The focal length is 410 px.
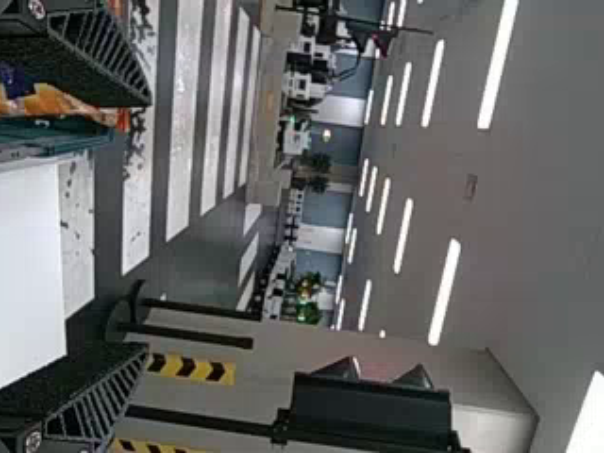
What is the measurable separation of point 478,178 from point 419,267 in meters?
1.835

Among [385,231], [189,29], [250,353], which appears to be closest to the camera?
[250,353]

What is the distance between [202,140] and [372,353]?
2.468 metres

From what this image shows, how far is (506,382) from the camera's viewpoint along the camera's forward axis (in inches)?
111.33

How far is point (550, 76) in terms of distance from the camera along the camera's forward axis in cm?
293.1

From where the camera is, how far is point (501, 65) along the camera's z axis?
3.762 m

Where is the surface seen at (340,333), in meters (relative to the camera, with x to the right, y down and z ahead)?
(0.307, 0.846, 3.247)

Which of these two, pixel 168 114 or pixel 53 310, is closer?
pixel 53 310

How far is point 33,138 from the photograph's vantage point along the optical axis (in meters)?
0.390

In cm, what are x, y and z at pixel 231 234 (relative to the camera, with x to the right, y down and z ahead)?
(-102.4, 12.3, 595.3)

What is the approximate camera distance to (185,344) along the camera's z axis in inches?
109.78

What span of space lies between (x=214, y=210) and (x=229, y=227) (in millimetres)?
1054

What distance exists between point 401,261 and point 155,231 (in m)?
4.432

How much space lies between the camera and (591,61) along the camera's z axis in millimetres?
2472

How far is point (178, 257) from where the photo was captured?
369.0 cm

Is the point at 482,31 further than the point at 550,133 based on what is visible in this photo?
Yes

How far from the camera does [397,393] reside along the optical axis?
183.1 centimetres

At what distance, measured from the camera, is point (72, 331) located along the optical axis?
6.962 feet

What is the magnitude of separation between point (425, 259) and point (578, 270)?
2.971 m

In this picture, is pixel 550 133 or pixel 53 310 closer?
pixel 53 310

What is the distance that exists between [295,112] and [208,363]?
26.551 feet

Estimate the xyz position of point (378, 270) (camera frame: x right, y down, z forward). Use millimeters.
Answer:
(1529, 888, 8196)

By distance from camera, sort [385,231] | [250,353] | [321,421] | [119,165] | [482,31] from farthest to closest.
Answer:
[385,231] → [482,31] → [250,353] → [119,165] → [321,421]
